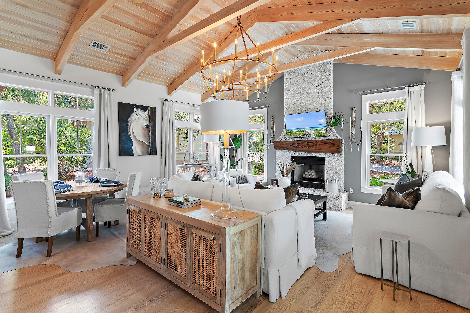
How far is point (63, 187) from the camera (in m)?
3.23
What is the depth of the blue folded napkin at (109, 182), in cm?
363.7
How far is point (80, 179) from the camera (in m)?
3.60
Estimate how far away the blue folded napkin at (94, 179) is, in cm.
392.6
